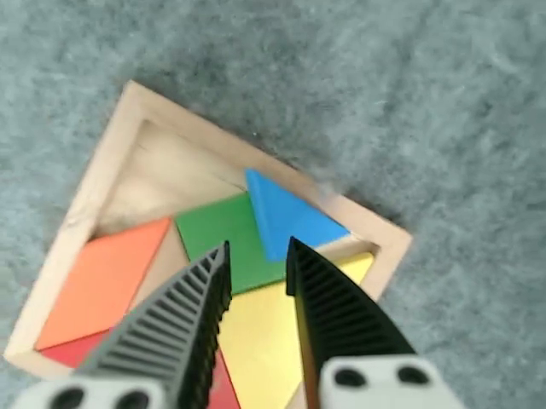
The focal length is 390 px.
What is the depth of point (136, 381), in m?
0.073
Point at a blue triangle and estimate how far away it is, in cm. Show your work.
Position in the image: (283, 216)
Opposite edges: (265, 248), (299, 198)
Apparent size = sqrt((299 - 265)**2 + (248 - 198)**2) = 60 px
Real size ~ 2.3 cm
Distance = focal length * real size / apparent size = 390 * 2.3 / 60 = 14.9 cm
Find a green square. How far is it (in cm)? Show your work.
Position in the image: (209, 225)
Opposite edges: (216, 202), (246, 290)
Apparent size = sqrt((246 - 216)**2 + (290 - 202)**2) = 93 px
Real size ~ 3.5 cm
Distance = focal length * real size / apparent size = 390 * 3.5 / 93 = 14.7 cm
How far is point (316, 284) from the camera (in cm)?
10.4
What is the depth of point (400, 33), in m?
0.143
